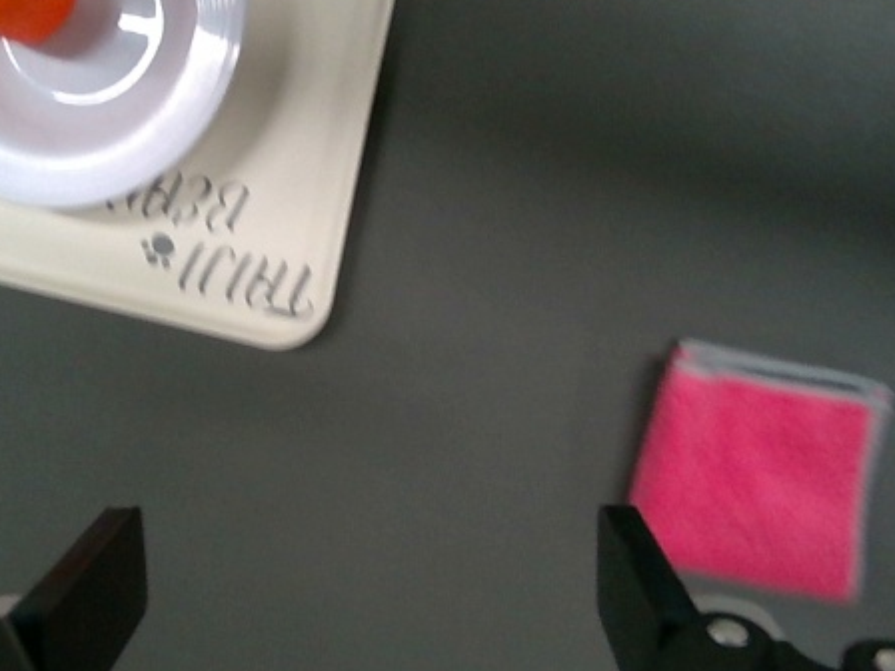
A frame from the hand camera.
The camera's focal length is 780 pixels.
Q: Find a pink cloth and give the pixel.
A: [752, 468]
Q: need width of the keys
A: I can't spot any keys.
